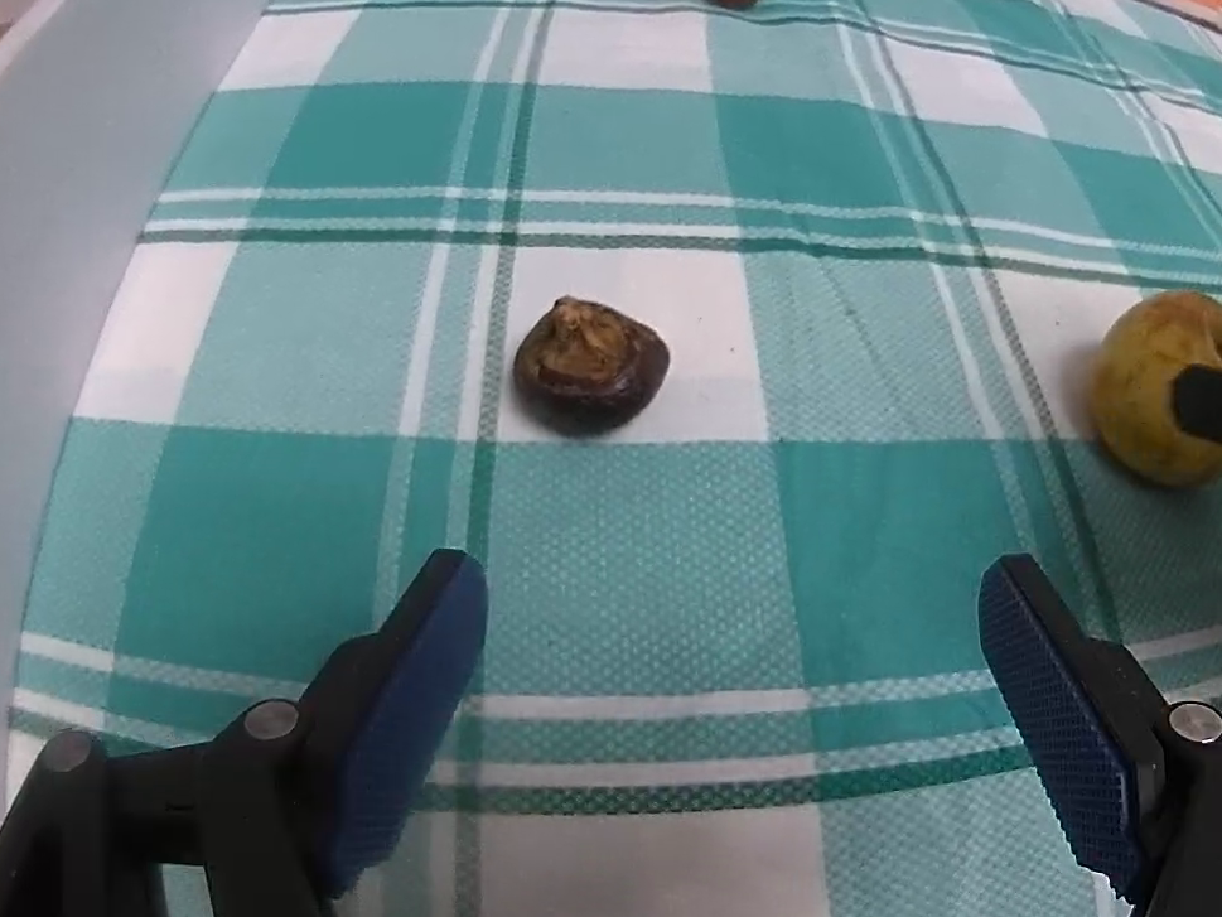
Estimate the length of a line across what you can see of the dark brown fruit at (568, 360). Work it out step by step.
Real size: about 3.8 cm
Opposite edges: (524, 338), (649, 401)
Apparent size = sqrt((649 - 524)^2 + (401 - 338)^2) = 140 px
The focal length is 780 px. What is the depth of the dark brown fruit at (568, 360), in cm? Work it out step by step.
Distance from the camera = focal length * real size / apparent size = 780 * 3.8 / 140 = 21.2 cm
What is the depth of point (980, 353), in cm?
25.4
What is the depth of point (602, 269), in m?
0.251
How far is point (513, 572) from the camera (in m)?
0.182
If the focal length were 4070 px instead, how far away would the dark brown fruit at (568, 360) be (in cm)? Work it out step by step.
Distance from the camera = focal length * real size / apparent size = 4070 * 3.8 / 140 = 110.5 cm
